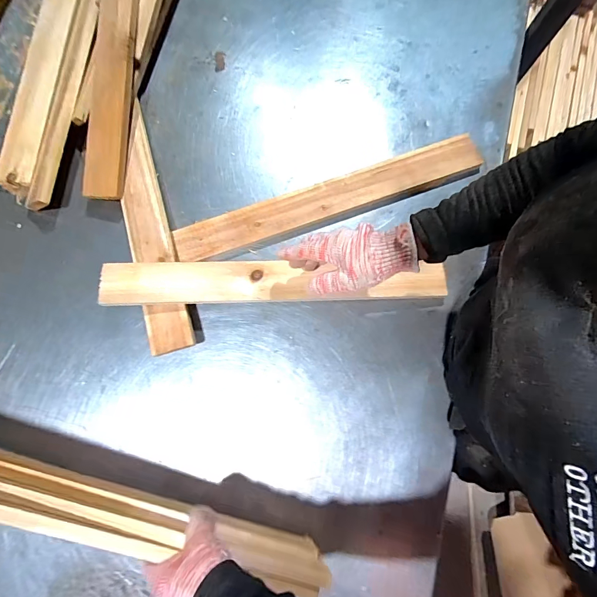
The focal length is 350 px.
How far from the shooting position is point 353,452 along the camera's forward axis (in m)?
0.485

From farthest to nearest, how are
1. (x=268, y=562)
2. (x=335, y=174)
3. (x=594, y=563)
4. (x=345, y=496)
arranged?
(x=335, y=174) → (x=345, y=496) → (x=268, y=562) → (x=594, y=563)

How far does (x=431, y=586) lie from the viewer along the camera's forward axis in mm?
463

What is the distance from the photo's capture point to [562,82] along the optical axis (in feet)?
2.703

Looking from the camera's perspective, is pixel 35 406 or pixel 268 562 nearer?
pixel 268 562

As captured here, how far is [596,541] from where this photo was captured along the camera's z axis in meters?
0.155

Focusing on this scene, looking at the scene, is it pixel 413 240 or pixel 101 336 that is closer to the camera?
pixel 413 240

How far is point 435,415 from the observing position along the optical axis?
0.494 metres

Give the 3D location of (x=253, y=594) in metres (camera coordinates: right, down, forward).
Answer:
(-0.041, 0.268, 0.313)

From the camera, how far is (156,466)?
485mm

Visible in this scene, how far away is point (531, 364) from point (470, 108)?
1.857 feet

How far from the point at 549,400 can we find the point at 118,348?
0.515 meters

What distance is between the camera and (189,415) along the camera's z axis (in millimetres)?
510

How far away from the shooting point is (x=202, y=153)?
57.3 cm

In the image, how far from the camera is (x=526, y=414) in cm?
19.0

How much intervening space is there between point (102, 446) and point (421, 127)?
704 millimetres

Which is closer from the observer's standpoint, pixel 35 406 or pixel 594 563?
pixel 594 563

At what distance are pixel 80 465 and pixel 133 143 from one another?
0.485 metres

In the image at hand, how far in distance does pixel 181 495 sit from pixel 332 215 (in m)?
0.452

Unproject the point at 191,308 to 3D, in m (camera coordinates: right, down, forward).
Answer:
(-0.158, 0.014, 0.509)

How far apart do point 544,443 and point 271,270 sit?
0.381 m

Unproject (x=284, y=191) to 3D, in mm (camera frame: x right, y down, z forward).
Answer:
(-24, -176, 566)

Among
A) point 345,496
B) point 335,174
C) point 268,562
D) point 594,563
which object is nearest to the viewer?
point 594,563
